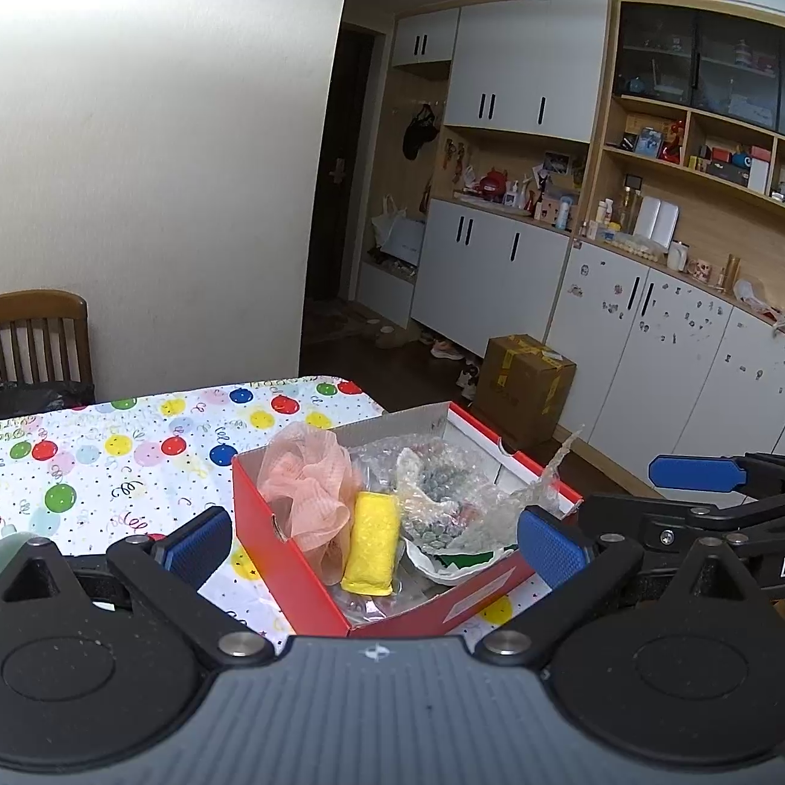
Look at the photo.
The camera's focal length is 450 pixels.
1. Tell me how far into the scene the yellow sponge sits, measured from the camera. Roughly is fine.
approximately 37 centimetres
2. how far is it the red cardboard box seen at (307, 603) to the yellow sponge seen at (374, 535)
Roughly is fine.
approximately 8 centimetres
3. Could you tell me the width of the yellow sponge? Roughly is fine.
approximately 4 centimetres
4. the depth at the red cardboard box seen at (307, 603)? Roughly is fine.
approximately 32 centimetres
